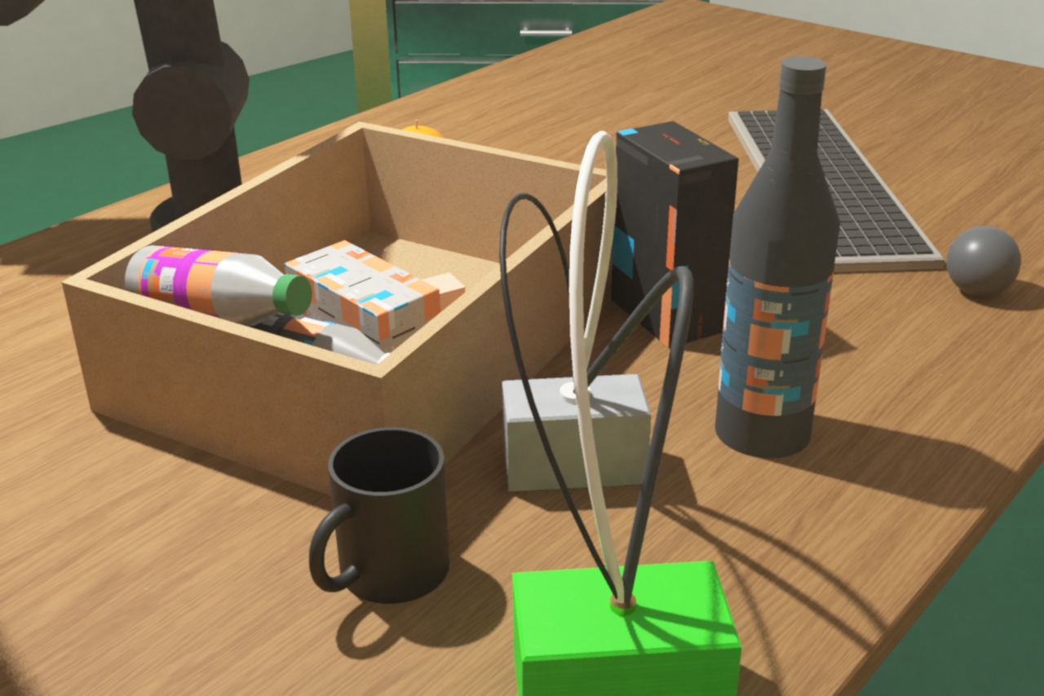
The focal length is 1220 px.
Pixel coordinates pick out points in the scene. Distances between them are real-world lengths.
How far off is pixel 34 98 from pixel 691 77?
299.4 cm

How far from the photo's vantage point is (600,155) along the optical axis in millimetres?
1483

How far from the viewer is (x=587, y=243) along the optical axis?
1.082 m

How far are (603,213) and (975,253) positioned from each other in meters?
0.350

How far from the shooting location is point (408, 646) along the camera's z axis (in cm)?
77.2

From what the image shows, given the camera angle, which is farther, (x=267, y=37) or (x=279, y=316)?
(x=267, y=37)

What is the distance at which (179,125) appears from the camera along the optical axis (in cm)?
117.1

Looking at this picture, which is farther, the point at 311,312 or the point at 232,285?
the point at 311,312

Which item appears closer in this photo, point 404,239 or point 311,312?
point 311,312

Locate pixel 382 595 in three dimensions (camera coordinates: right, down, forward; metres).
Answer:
(-0.092, 0.163, 0.802)

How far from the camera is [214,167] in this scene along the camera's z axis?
121.6 cm

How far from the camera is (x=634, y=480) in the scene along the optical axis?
910 mm

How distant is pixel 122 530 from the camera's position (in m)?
0.874

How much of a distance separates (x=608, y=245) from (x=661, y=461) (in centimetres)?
20.4

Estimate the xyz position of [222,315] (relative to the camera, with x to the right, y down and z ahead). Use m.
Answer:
(-0.228, -0.025, 0.927)

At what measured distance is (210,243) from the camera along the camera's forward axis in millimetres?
1071

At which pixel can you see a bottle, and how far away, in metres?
(217, 284), 0.916 metres

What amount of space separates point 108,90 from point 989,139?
3.416 meters
